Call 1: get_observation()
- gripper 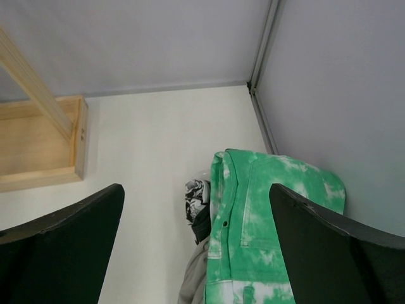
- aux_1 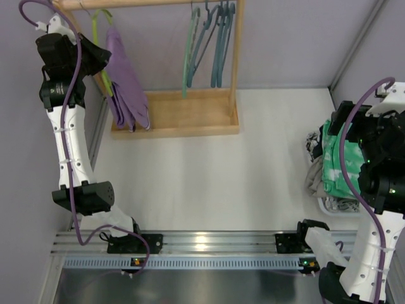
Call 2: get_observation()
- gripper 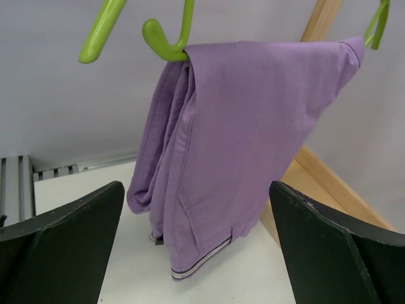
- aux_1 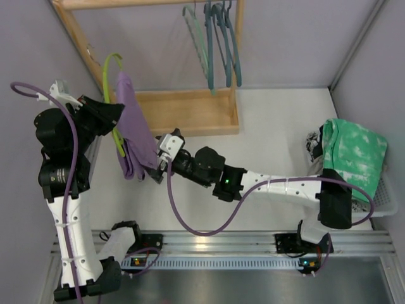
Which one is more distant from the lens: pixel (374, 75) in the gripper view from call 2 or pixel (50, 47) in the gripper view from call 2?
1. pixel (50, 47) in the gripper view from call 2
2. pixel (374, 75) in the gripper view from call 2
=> 2
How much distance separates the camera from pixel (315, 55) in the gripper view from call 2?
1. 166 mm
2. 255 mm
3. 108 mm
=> 2
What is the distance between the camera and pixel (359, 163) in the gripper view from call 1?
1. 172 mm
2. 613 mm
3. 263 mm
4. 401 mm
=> 4
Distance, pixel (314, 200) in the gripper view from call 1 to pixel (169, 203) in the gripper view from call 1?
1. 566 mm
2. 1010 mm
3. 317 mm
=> 3
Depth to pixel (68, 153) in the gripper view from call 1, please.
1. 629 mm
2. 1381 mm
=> 1
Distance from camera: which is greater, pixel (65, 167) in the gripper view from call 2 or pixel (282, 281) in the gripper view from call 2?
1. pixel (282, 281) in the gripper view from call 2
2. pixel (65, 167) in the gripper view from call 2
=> 2
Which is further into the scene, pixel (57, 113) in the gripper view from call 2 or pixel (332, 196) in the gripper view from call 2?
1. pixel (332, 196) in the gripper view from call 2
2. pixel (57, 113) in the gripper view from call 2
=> 1
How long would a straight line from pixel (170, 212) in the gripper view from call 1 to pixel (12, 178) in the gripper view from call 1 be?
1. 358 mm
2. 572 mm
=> 1
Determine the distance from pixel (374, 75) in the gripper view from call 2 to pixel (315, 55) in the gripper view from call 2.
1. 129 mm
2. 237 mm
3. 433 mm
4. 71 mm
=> 3
